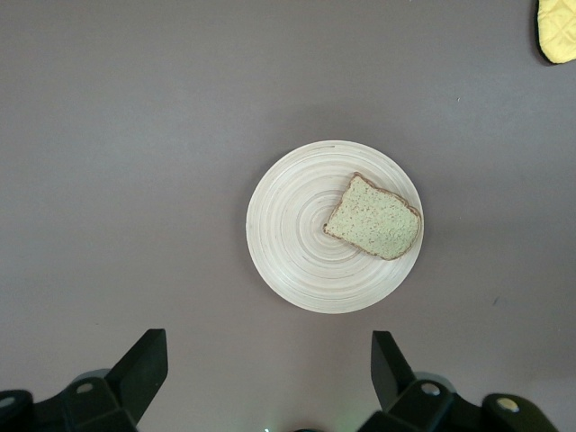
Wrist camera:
Depth of the plate located at (292, 244) from the viewer? No need to be exact.
roughly 25 inches
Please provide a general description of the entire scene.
A slice of bread rests on a pale plate with a pattern of concentric rings, placed on a plain grey surface. Part of a yellow quilted item is visible in the upper right corner. Two dark gripper fingers extend into view from the bottom edge.
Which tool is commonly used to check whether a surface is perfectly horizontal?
A spirit level
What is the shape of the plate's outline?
Circular
Judge whether point (94, 120) lies more than 10 inches away from the camera. (yes/no)
yes
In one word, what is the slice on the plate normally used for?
Eating
